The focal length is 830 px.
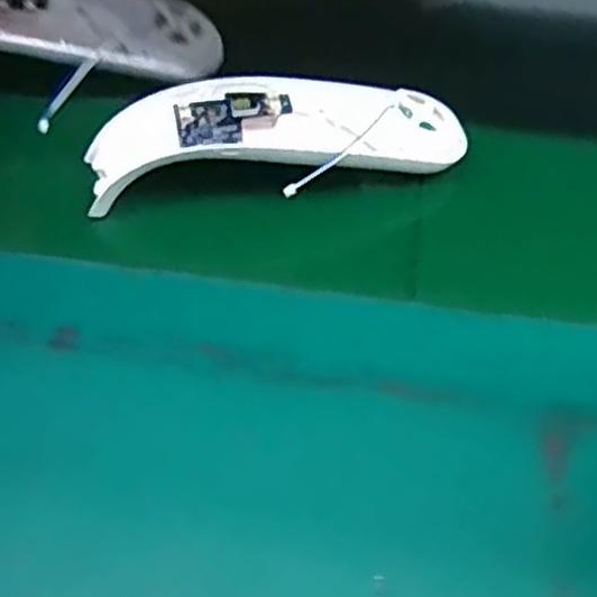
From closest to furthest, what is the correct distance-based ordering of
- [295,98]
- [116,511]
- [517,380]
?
[116,511] < [517,380] < [295,98]

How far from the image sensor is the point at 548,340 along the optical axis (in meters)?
0.376

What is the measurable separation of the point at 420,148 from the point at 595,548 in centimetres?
20.7

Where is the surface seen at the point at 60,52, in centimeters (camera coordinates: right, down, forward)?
(-12.8, -13.2, 43.5)

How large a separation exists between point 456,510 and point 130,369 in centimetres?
15.0

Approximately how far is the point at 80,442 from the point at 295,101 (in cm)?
20.2

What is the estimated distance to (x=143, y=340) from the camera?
374mm

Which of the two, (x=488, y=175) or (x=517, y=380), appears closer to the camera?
(x=517, y=380)

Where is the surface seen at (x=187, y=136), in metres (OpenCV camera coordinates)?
(-0.054, -0.079, 0.400)

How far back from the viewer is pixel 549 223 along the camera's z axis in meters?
0.458

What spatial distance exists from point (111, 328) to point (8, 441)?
65mm

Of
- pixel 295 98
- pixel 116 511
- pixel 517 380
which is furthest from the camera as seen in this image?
pixel 295 98

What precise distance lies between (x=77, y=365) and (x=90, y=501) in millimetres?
64

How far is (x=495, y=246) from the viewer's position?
0.456 metres

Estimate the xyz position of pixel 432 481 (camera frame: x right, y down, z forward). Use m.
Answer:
(0.054, 0.074, 0.340)

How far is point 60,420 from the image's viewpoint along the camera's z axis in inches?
14.07

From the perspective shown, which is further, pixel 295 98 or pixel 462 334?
pixel 295 98

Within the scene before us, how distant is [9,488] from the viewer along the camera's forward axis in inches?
13.34

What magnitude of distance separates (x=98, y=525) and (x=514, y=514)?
0.163m

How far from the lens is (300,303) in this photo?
378mm

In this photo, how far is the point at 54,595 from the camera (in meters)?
0.312

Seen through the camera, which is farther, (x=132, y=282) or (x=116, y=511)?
(x=132, y=282)

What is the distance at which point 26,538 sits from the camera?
327 millimetres
